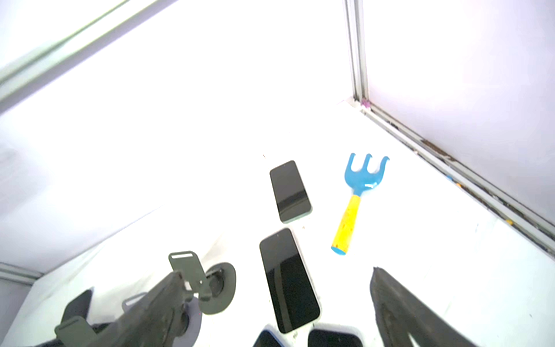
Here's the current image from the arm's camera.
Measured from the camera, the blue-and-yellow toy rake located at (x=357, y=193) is 363 millimeters away.
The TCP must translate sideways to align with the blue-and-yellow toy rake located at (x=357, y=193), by 153 millimeters to the right.
